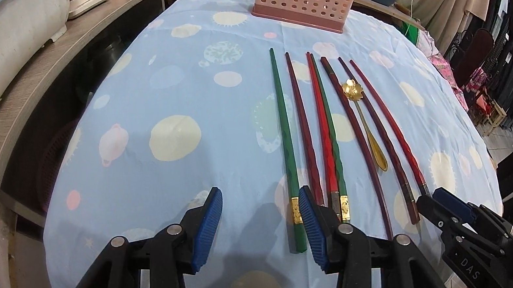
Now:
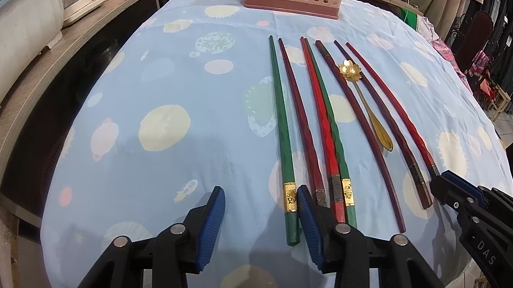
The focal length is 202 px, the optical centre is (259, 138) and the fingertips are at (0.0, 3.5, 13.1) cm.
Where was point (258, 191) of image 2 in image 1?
[264, 204]
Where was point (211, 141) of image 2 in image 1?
[220, 155]
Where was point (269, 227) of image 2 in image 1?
[274, 237]
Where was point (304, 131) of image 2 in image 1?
[308, 149]
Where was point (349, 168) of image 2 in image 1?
[347, 186]
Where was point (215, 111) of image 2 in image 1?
[224, 125]
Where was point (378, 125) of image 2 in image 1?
[375, 145]
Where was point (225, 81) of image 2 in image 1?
[233, 94]
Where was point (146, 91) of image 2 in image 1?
[155, 99]
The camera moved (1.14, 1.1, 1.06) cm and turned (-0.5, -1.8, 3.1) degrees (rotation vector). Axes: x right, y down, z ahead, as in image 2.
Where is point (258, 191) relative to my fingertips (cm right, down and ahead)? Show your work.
Same point in image 1: (264, 204)
Lens distortion: small
Without the rotation = (264, 204) rotated by (0.5, 1.8, -3.1) degrees = (274, 202)
Shift in x = 274 − 258 = 16 px
Pixels from centre = 274 − 259 = 15 px
Depth = (focal length × move right − pixels from centre × move ahead) / shift = (202 × 1.14 − 15 × 1.06) / 16 = (230.28 − 15.9) / 16 = 214.38 / 16 = 13.4 cm
Right of the camera ≈ -0.1 cm
Down from the camera ≈ 3.7 cm
Offset = (right, down, depth) − fingertips = (-0.1, 3.7, 13.4) − (0.0, 3.5, 13.1) = (-0.1, 0.2, 0.3) cm
Is that point where the fingertips would close? yes
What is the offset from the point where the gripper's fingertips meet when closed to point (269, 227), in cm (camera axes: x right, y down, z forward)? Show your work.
Same point in image 1: (274, 237)
Lens distortion: small
Without the rotation = (274, 237) rotated by (0.5, 1.8, -3.1) degrees = (286, 234)
Shift in x = 286 − 269 = 17 px
Pixels from centre = 286 − 259 = 27 px
Depth = (focal length × move right − pixels from centre × move ahead) / shift = (202 × 1.14 − 27 × 1.06) / 17 = (230.28 − 28.62) / 17 = 201.66 / 17 = 11.9 cm
Right of the camera ≈ 0.6 cm
Down from the camera ≈ 5.6 cm
Offset = (right, down, depth) − fingertips = (0.6, 5.6, 11.9) − (0.0, 3.5, 13.1) = (0.6, 2.1, -1.2) cm
Is that point where the fingertips would close? maybe
